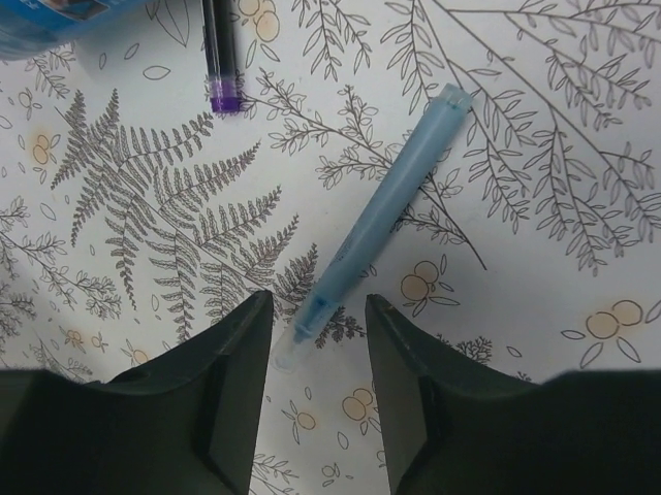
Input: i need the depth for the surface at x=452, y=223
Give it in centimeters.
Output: 13.7 centimeters
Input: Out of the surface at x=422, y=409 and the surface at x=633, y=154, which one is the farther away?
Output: the surface at x=633, y=154
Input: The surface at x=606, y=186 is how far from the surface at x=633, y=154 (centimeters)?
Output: 1.1 centimeters
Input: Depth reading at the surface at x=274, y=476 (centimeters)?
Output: 19.2 centimeters
